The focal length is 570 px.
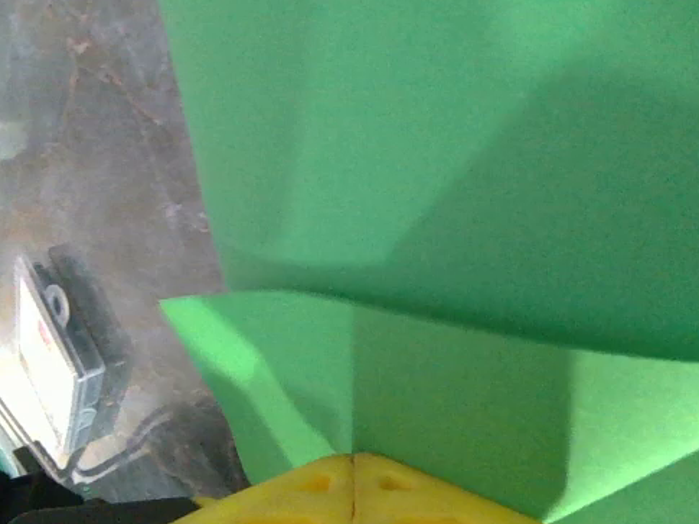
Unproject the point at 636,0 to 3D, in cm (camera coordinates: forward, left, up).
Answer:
(4.8, -2.5, 2.3)

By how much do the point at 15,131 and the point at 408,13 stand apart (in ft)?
0.610

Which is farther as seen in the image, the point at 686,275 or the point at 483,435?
the point at 483,435

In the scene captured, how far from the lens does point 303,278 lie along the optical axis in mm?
95

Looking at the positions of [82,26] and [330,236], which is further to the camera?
[82,26]

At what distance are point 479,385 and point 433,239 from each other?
0.064ft

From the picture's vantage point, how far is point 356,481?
0.079 m

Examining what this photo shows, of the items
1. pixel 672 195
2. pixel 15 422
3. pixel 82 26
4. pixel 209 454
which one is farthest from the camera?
pixel 15 422

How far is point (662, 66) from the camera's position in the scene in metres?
0.048

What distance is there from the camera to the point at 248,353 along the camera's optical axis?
110 millimetres

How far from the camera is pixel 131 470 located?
219 millimetres

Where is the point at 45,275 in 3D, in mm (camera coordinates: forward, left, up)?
(211, 114, -5)

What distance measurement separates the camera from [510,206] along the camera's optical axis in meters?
0.063

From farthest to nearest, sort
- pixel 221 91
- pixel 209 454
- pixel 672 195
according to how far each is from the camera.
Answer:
pixel 209 454 → pixel 221 91 → pixel 672 195

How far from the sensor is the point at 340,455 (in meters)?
0.088

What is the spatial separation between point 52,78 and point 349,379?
0.418ft

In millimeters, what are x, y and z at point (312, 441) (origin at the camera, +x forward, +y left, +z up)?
(106, 7, -34)

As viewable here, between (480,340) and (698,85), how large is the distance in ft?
0.116

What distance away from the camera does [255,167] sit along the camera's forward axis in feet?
0.311

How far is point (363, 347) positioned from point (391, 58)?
0.136 feet

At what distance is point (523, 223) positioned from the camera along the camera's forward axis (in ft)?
0.205

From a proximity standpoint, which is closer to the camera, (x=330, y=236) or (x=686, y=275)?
(x=686, y=275)

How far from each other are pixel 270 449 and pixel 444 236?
0.228 ft
